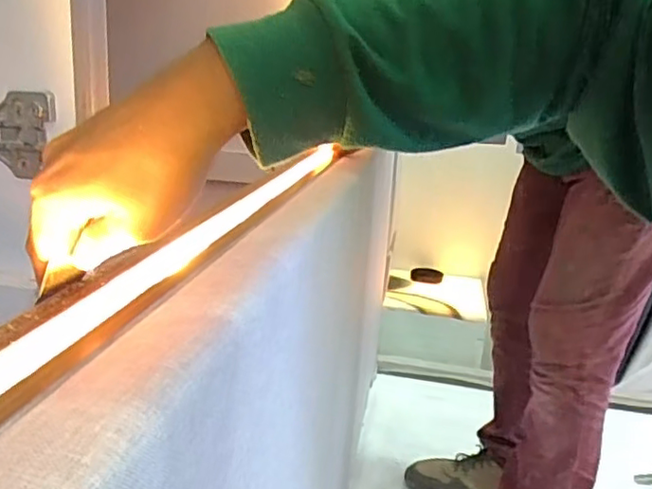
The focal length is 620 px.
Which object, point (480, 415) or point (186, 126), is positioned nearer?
point (186, 126)

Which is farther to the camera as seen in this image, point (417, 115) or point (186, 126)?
point (417, 115)

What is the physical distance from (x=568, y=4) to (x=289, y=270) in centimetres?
28.1

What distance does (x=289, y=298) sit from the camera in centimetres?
49.7

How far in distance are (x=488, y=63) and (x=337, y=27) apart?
0.267 ft

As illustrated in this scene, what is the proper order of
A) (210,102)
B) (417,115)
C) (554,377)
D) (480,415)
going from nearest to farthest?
(210,102) → (417,115) → (554,377) → (480,415)

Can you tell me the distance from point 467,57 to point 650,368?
190.6 centimetres

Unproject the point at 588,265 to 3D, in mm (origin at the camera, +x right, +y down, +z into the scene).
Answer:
(409, 33, 989)

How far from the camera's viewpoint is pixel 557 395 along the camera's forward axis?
1001mm

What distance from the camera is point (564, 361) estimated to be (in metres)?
1.020

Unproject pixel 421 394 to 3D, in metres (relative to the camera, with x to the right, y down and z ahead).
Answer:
(0.272, 0.431, 1.784)

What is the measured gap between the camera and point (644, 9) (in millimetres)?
299

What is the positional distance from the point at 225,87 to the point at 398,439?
139.1cm

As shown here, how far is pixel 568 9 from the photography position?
0.306 metres

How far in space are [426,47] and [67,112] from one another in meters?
0.220

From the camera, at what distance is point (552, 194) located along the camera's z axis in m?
1.120

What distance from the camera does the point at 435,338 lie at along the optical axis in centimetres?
185.6

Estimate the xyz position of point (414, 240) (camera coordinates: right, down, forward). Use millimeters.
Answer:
(281, -14, 1984)

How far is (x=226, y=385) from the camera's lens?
0.348m

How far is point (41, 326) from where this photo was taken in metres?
0.321

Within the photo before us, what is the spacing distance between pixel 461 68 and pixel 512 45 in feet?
0.091

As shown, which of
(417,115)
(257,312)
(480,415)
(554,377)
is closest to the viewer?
(417,115)

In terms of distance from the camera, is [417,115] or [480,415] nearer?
[417,115]
